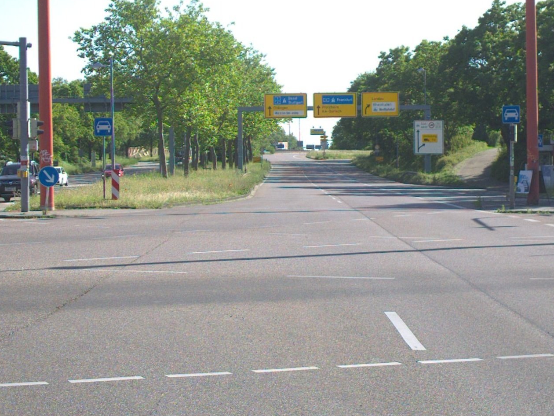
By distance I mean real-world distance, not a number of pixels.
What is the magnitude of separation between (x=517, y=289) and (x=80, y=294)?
5.37m

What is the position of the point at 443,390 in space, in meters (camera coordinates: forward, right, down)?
(10.54, 1.16, 1.26)

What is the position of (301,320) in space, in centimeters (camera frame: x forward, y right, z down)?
(1478, 24, 110)

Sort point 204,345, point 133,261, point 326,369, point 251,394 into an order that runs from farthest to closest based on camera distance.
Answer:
point 133,261, point 204,345, point 326,369, point 251,394

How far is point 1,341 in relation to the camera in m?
13.0

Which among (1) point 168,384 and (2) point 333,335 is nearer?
(1) point 168,384

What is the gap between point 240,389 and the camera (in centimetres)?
1055

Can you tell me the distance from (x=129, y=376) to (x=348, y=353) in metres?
2.09

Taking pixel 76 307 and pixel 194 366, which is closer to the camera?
pixel 194 366

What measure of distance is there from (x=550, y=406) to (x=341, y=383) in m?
1.69

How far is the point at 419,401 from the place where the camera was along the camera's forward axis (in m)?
10.1

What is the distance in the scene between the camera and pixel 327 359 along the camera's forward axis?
475 inches

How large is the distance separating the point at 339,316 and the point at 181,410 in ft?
19.1

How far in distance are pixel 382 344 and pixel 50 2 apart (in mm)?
36478

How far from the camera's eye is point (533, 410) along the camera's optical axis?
9689 millimetres

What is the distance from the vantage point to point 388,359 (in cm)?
1205

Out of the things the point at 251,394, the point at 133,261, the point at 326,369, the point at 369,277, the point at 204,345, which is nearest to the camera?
the point at 251,394

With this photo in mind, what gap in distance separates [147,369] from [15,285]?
25.6ft

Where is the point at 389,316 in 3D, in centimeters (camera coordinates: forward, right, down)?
(1528, 114, 109)

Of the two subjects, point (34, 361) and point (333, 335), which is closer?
point (34, 361)

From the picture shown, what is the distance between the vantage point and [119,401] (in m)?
10.0

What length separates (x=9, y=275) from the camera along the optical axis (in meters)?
20.5

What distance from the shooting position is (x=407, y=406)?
9.81 meters
